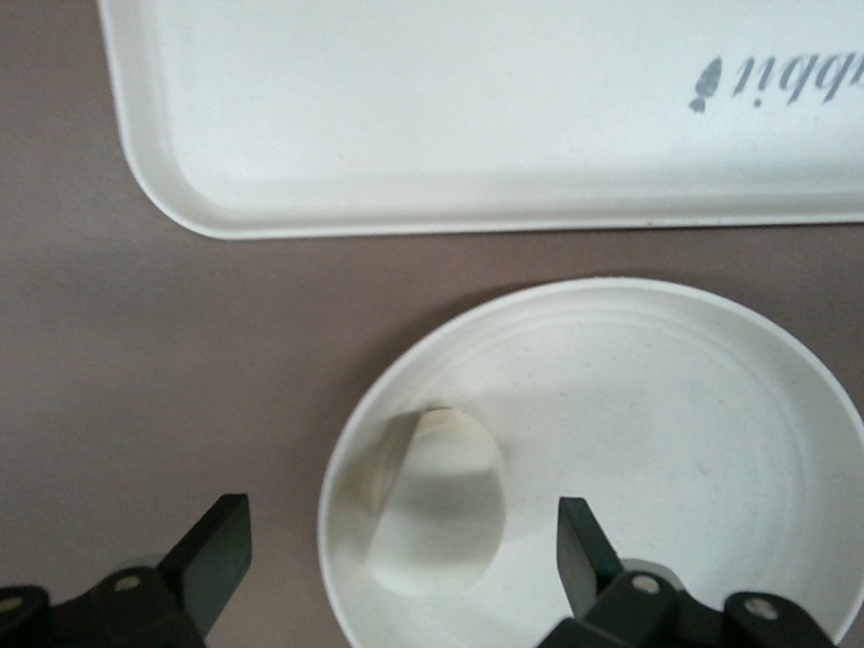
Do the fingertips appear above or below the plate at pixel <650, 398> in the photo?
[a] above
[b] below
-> b
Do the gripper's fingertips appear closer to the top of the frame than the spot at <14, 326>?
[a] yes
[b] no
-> b
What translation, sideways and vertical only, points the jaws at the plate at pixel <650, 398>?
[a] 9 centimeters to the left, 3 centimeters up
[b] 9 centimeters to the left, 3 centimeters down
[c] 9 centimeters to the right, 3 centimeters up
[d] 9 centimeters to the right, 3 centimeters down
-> c
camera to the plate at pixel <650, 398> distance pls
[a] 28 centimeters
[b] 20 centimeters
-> b
